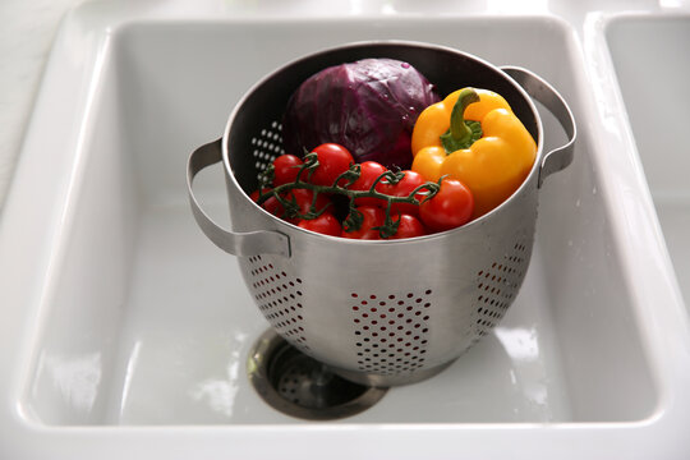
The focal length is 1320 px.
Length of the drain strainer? 4.1 inches
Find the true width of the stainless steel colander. 8.8 inches
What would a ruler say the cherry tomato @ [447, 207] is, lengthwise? 1.5 inches
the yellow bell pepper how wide 3.4 inches
